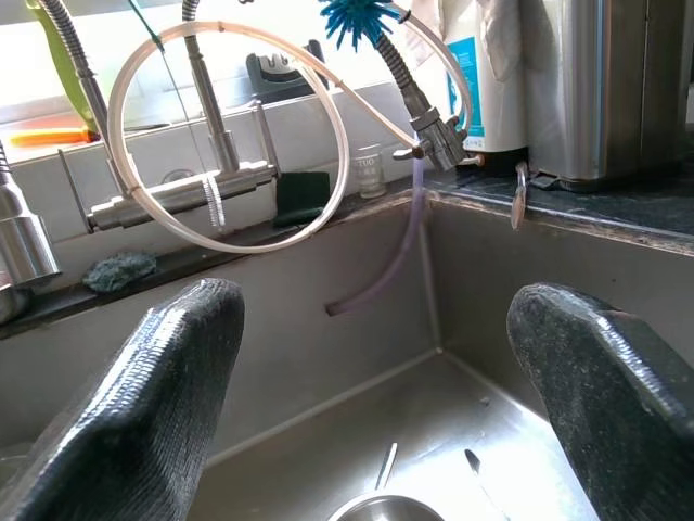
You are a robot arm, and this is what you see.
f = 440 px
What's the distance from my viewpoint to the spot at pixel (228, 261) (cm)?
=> Maybe 44.3 cm.
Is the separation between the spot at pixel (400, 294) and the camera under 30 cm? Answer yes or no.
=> No.
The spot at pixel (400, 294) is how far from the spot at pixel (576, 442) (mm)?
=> Around 477 mm.
